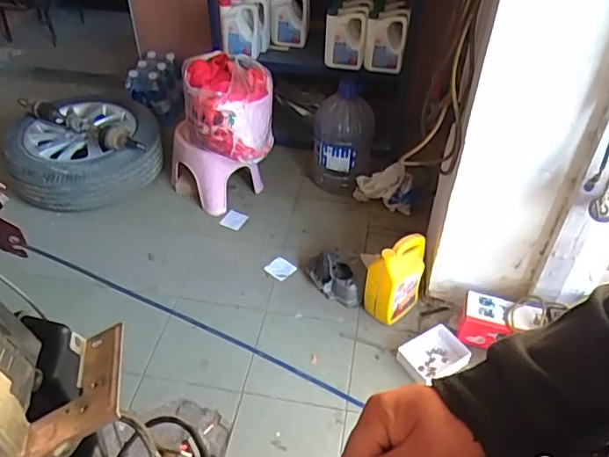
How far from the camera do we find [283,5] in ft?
7.098

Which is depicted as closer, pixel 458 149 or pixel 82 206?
pixel 458 149

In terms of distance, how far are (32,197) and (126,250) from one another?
0.437 metres

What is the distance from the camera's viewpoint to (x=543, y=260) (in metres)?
1.667

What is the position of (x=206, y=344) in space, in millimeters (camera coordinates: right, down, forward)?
(-306, 362, 1707)

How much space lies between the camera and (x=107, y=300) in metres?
1.838

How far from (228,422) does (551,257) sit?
3.374 ft

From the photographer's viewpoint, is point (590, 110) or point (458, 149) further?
point (458, 149)

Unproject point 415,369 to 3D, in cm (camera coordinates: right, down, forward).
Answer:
(33.9, 43.1, 168.1)

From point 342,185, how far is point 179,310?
0.834 meters

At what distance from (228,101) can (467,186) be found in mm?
810

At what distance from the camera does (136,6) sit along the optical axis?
2389mm

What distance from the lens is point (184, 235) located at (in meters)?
2.036

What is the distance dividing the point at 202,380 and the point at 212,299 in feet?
1.007

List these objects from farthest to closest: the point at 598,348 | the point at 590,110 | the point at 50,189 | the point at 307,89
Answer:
the point at 307,89, the point at 50,189, the point at 590,110, the point at 598,348

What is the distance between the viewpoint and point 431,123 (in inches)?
64.46

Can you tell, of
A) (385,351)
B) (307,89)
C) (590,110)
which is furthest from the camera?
(307,89)

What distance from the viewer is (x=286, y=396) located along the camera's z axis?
1.594 m

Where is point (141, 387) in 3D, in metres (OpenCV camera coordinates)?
(-0.470, 0.459, 1.591)

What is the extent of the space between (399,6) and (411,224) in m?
0.848

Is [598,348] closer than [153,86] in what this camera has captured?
Yes

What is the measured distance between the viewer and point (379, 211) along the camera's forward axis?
7.223 feet

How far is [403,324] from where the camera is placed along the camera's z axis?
1.798 m
